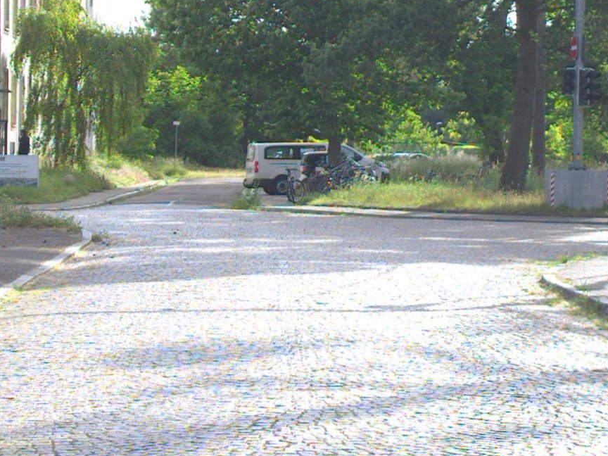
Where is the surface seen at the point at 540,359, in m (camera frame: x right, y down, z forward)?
(1.83, 1.01, 18.70)

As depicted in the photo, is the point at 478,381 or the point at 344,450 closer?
the point at 344,450

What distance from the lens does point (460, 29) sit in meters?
60.8

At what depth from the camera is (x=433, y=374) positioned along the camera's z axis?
16.9m

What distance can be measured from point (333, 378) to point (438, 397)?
1.23 meters

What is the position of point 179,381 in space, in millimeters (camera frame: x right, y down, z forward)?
(-825, 1013, 15988)

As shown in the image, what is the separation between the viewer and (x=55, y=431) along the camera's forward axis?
13107mm

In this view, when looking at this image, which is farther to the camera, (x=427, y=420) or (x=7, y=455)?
(x=427, y=420)

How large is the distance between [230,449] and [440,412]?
2.29 meters

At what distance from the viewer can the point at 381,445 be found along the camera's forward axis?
12737 millimetres

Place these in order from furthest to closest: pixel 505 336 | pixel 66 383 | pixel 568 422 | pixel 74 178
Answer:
pixel 74 178 → pixel 505 336 → pixel 66 383 → pixel 568 422

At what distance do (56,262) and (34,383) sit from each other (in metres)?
16.9

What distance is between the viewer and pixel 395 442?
12727 millimetres

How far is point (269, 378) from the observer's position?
53.5ft

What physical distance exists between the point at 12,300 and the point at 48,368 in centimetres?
853

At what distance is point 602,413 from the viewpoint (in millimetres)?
14639

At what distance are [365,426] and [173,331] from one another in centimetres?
722

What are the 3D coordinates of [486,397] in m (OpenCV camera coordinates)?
(1.16, 1.07, 15.36)

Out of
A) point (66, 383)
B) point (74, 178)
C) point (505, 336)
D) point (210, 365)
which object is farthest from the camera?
point (74, 178)

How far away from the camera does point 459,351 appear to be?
19.0 meters

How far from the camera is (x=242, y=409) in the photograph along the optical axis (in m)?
14.3

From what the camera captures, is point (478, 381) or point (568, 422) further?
point (478, 381)

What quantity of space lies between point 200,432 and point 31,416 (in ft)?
4.66
